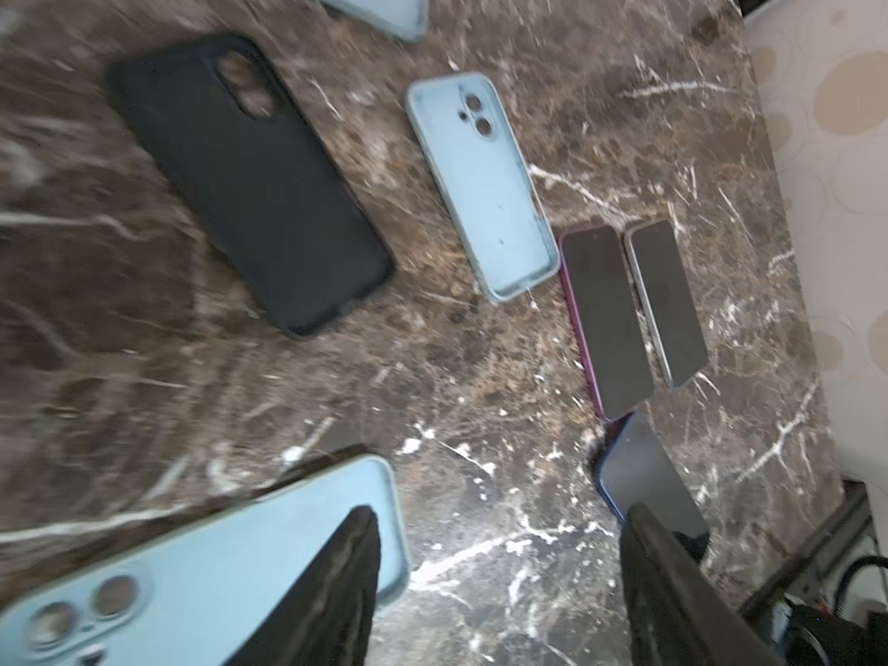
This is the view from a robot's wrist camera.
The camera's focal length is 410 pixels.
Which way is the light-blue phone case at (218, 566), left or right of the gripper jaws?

Left.

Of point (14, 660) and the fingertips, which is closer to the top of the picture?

The fingertips.

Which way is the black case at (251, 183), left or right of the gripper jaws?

Left.

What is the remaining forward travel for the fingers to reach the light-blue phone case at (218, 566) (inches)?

About 2.2 in.

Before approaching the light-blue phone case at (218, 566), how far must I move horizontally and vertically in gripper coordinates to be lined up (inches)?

Left by 4.9 in, then down by 3.9 in.

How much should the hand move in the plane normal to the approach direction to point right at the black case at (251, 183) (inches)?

Left by 5.0 in, then up by 1.6 in.

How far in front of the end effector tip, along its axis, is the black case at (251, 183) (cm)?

About 16.0 cm.

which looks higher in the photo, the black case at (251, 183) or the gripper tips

The black case at (251, 183).

